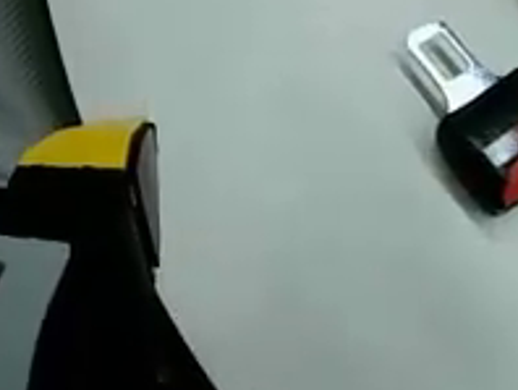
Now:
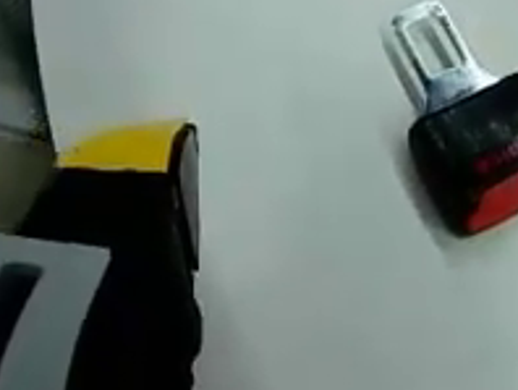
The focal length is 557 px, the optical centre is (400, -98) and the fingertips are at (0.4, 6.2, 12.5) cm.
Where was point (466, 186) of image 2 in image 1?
[495, 168]
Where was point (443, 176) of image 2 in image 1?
[471, 163]
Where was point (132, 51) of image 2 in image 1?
[165, 95]
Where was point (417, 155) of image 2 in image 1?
[445, 149]
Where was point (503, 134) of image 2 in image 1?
out of view
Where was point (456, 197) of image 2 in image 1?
[486, 178]
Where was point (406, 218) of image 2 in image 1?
[440, 204]
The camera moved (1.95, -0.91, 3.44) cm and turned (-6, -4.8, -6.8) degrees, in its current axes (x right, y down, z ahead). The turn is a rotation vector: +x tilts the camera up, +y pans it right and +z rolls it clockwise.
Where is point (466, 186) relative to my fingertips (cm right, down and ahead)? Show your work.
Match in image 1: (495, 168)
Lens distortion: large, but it mostly cancels out here
Without the rotation = (495, 168) rotated by (6, 4.8, 6.8) degrees = (510, 115)
Parallax in y = 115 - 186 = -71 px
Pixels from centre = 115 - (-98) = 213 px
Depth = (focal length · move down - pixels from centre · move ahead) / parallax = (557 · (-0.91) - 213 · 3.44) / (-71) = (-506.87 - 732.72) / (-71) = -1239.59 / (-71) = 17.5 cm
Right of the camera ≈ 2.3 cm
Down from the camera ≈ 9.9 cm
From the fingertips = (right, down, depth) - fingertips = (2.3, 9.9, 17.5) - (0.4, 6.2, 12.5) = (1.9, 3.7, 5.0) cm
Between the fingers? no
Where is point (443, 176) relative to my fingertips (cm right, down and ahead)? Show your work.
Match in image 1: (471, 163)
Lens distortion: large, but it mostly cancels out here
Without the rotation = (471, 163) rotated by (6, 4.8, 6.8) degrees = (488, 107)
Parallax in y = 107 - 176 = -69 px
Pixels from centre = 107 - (-98) = 205 px
Depth = (focal length · move down - pixels from centre · move ahead) / parallax = (557 · (-0.91) - 205 · 3.44) / (-69) = (-506.87 - 705.2) / (-69) = -1212.07 / (-69) = 17.6 cm
Right of the camera ≈ 1.5 cm
Down from the camera ≈ 9.5 cm
From the fingertips = (right, down, depth) - fingertips = (1.5, 9.5, 17.6) - (0.4, 6.2, 12.5) = (1.1, 3.3, 5.1) cm
Between the fingers? no
